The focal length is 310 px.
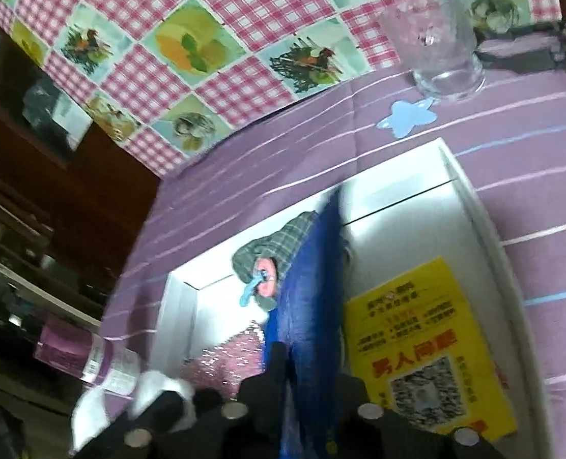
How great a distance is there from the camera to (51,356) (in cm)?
23.7

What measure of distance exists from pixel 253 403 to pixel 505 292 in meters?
0.13

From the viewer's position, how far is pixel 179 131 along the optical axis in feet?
1.73

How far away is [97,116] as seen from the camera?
0.50 metres

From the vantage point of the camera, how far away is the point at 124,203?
0.78 metres

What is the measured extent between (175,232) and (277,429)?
0.44 meters

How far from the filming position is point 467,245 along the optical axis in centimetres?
16.7

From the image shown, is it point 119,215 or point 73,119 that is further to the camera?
point 119,215

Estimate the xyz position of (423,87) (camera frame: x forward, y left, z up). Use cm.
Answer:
(27.1, -13.8, 14.9)

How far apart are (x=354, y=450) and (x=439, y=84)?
0.31 m

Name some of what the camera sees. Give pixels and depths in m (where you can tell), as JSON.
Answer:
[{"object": "yellow leaflet", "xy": [425, 349], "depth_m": 0.130}, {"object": "blue packet", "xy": [310, 324]}]

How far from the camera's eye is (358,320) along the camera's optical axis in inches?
6.29

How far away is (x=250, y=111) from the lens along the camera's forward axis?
0.48 meters

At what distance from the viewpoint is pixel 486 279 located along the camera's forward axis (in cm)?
14.7

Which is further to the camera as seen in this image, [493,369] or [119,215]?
[119,215]

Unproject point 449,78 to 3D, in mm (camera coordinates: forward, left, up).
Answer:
(242, -153, 150)

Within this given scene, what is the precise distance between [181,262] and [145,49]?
12.66 inches

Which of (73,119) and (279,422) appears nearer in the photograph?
(279,422)
